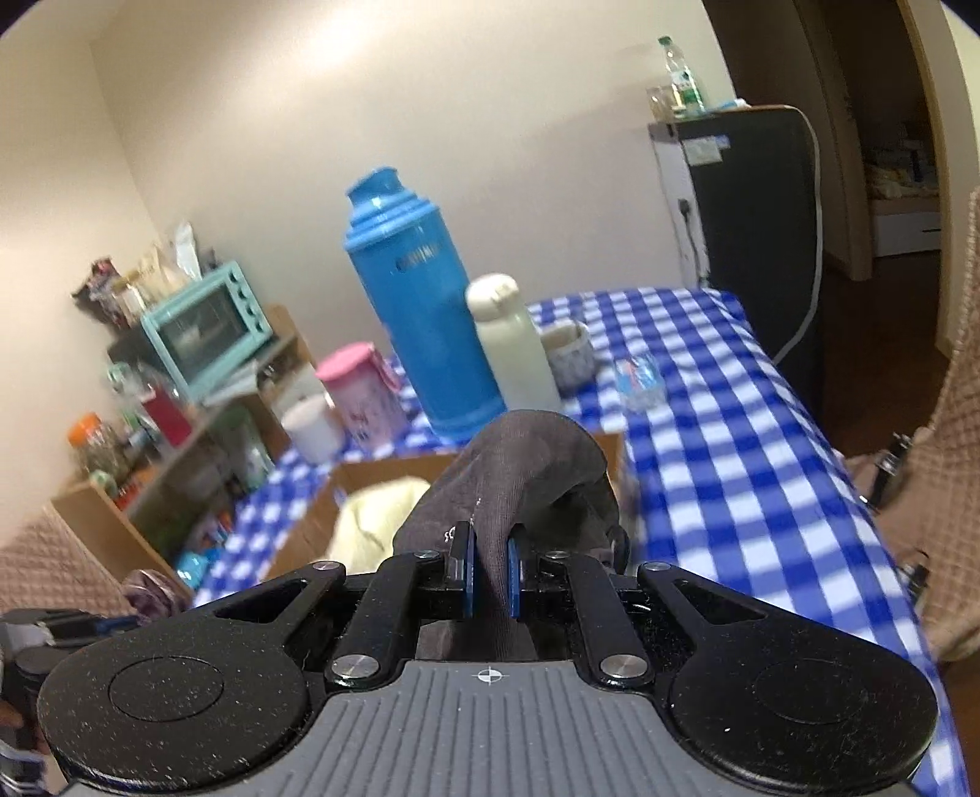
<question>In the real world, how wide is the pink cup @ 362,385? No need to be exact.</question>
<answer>10 cm</answer>
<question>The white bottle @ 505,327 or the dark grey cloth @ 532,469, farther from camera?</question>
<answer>The white bottle</answer>
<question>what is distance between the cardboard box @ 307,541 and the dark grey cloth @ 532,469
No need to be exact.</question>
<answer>40 cm</answer>
